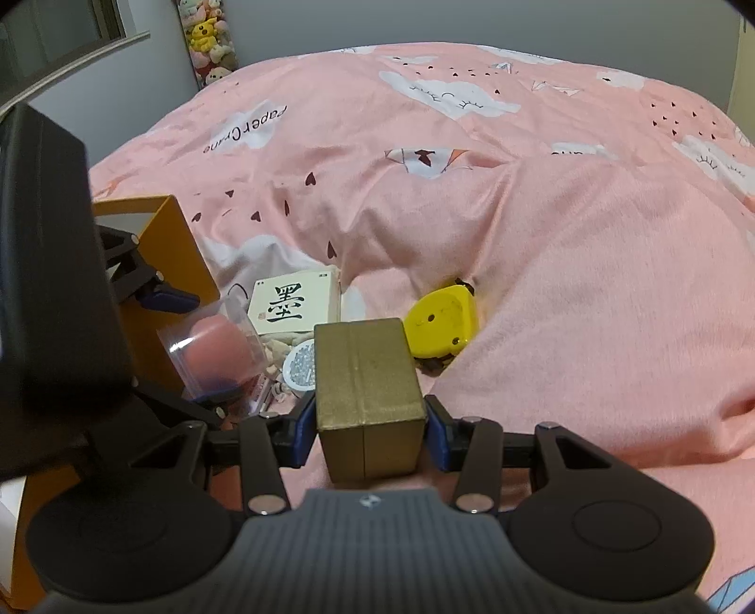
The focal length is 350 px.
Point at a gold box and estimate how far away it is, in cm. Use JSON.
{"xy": [371, 405], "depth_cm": 11.9}
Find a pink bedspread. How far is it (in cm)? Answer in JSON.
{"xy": [591, 197], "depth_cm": 17.5}
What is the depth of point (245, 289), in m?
0.284
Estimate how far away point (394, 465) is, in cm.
13.0
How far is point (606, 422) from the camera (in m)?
0.101
